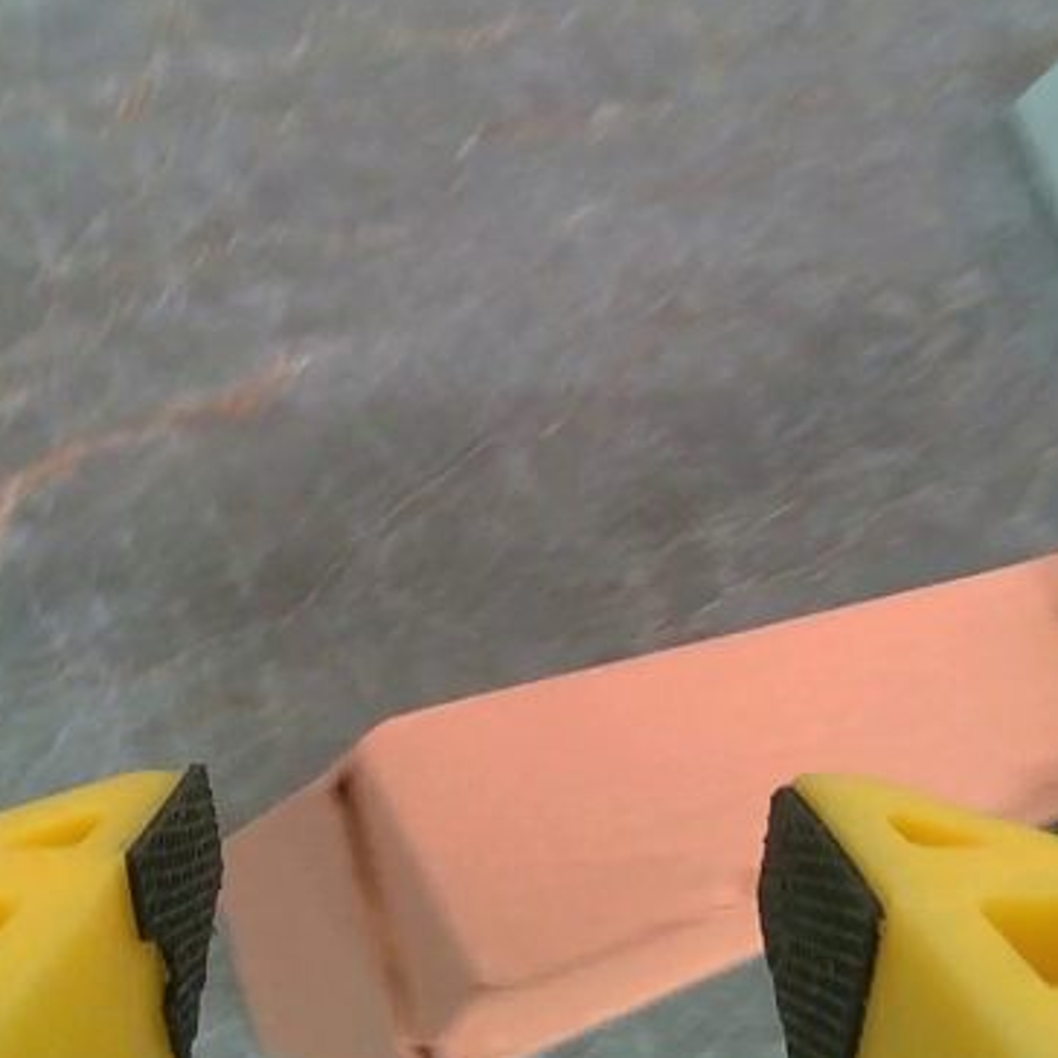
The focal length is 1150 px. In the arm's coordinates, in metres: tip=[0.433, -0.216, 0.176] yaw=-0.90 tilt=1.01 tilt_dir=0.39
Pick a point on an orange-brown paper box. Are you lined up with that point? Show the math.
Orange-brown paper box: pixel (521, 864)
Going straight down, the gripper lands at: (176, 940)
Gap right in the picture ≈ 0.023 m
Gap up in the picture ≈ 0.003 m
Picture right, in the arm's axes = (cos(yaw), sin(yaw)) = (cos(-0.90), sin(-0.90)) = (0.622, -0.783)
Picture up, in the arm's axes = (-sin(yaw), cos(yaw)) = (0.783, 0.622)
Move = gap right * picture right + gap up * picture up = 0.023 * (0.622, -0.783) + 0.003 * (0.783, 0.622) = (0.017, -0.016) m
Goal = tip + move = (0.433, -0.216) + (0.017, -0.016) = (0.450, -0.232) m
Distance to move = sqrt(0.017^2 + (-0.016)^2) = 0.023 m
Lined up (within 0.02 m)? 0.023 >= 0.02, so no
